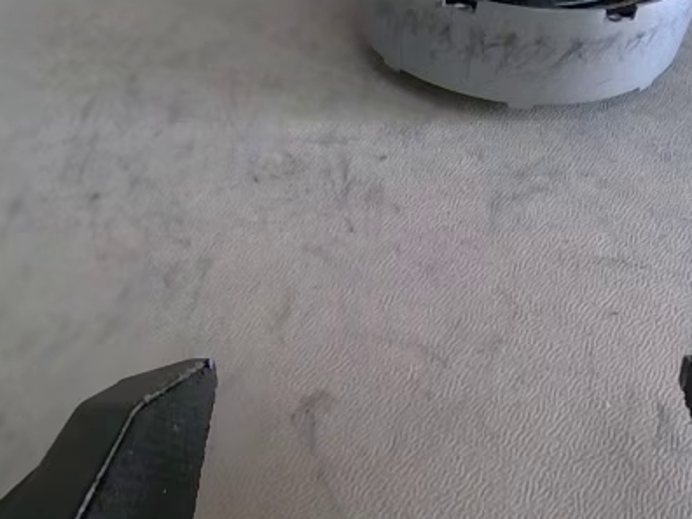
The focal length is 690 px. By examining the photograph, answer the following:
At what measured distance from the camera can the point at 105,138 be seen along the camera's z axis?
0.17 metres

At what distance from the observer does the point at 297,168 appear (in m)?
0.16

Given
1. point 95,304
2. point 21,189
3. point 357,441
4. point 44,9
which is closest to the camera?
point 357,441

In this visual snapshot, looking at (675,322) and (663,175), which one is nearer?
(675,322)

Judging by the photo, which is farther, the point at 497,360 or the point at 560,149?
the point at 560,149

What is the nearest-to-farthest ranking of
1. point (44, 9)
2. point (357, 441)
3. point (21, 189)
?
point (357, 441), point (21, 189), point (44, 9)

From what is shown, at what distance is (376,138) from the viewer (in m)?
0.17

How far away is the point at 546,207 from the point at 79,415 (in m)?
0.11

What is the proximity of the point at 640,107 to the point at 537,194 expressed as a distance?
48mm

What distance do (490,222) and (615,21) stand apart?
0.06 meters

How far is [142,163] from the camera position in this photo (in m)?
0.16

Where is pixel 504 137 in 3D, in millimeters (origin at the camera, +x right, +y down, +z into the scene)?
(39, -30, 172)

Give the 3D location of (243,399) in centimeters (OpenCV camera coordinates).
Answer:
(-1.8, 2.4, 11.9)

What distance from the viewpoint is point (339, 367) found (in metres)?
0.12

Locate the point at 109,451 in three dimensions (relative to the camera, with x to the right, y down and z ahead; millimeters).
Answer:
(-24, 19, 68)

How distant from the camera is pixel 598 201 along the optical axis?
0.507 feet

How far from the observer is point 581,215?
0.497ft

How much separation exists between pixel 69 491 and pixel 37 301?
0.263 feet

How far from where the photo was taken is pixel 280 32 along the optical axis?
205 mm

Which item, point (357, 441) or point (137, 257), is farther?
point (137, 257)

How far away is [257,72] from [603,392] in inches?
4.87

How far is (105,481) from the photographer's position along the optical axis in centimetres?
6.5
